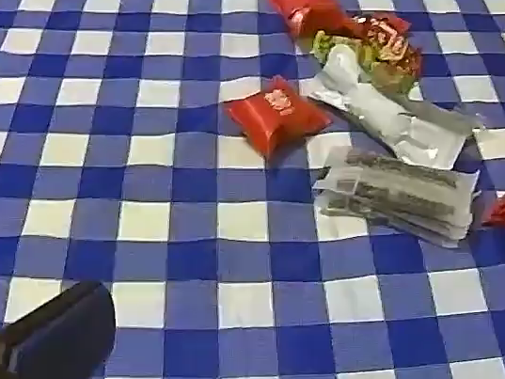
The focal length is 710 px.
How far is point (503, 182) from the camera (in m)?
0.421
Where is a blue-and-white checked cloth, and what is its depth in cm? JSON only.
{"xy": [10, 121], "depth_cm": 41.8}
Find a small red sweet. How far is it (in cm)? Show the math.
Position in the image: (271, 118)
Edge pixels: (264, 88), (293, 140)
Size in the image = sqrt((293 - 264)**2 + (140 - 88)**2) = 60 px
Physical size ~ 3.6 cm
Depth = focal length * physical size / size in the image = 710 * 3.6 / 60 = 42.6 cm
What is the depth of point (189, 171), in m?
0.407
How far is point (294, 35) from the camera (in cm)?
49.7
